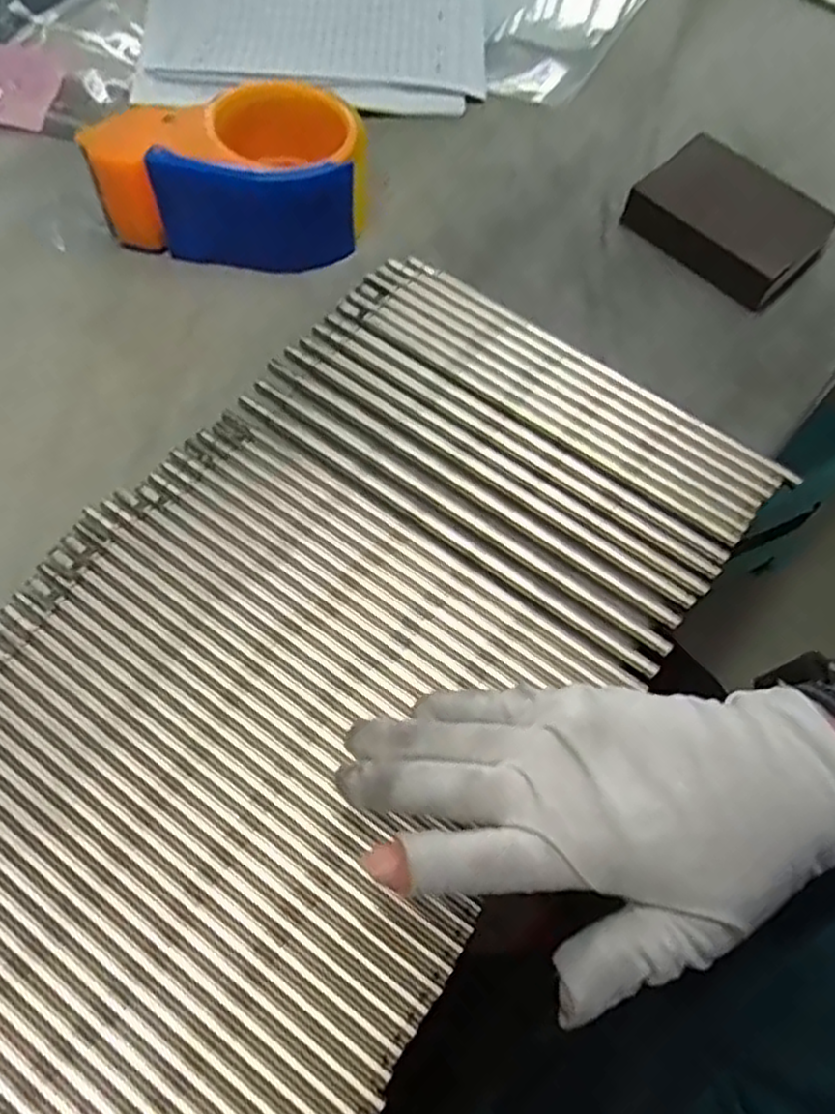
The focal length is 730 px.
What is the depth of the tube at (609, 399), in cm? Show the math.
Endpoints: (406, 289), (768, 499)
Actual size ≈ 21.9 cm
Size in pixels = √((768 − 406)² + (499 − 289)²) = 419 px
Distance from the camera = focal length × actual size ÷ size in pixels = 730 × 21.9 ÷ 419 = 38.2 cm
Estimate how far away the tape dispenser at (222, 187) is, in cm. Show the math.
Endpoints: (77, 143), (367, 143)
Actual size ≈ 15.7 cm
Size in pixels = 367 − 77 = 290 px
Distance from the camera = focal length × actual size ÷ size in pixels = 730 × 15.7 ÷ 290 = 39.5 cm
